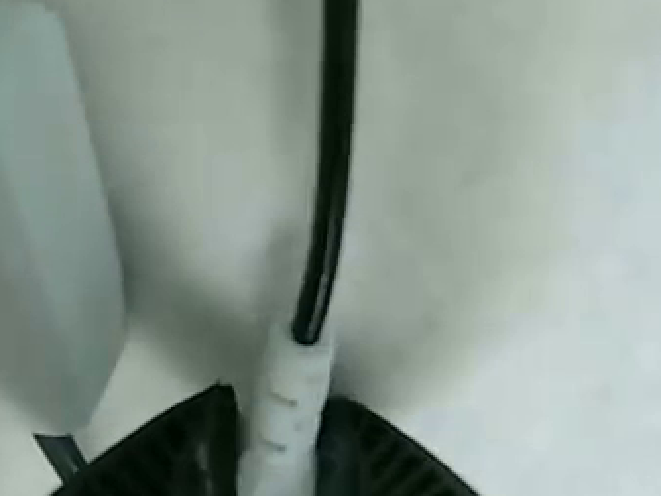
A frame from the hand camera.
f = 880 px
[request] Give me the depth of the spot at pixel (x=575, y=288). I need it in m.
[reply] 0.097
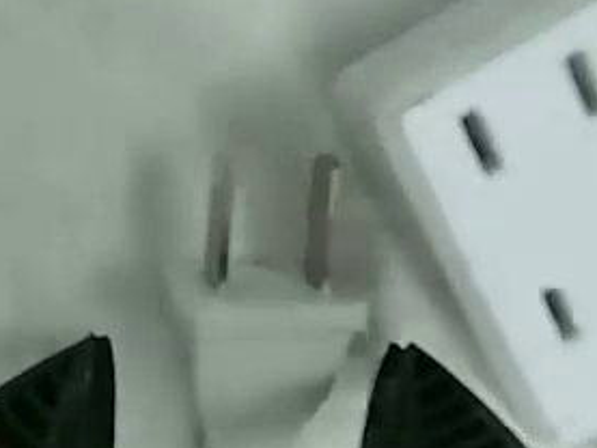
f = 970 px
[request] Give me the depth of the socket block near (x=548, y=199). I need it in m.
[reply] 0.104
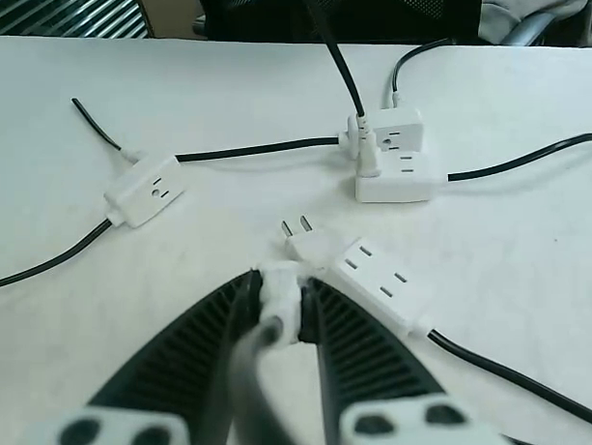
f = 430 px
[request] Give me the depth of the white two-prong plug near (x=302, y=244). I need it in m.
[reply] 0.243
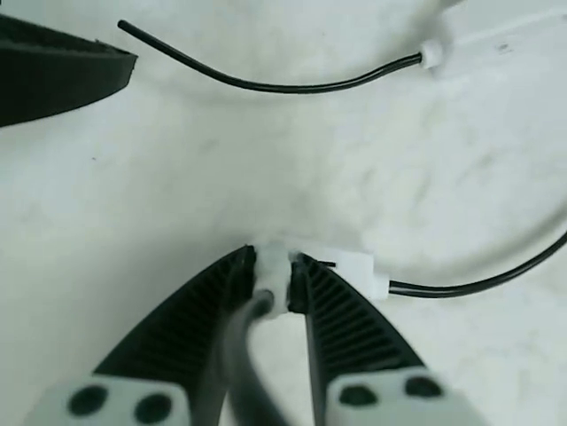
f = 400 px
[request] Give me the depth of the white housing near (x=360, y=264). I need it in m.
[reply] 0.159
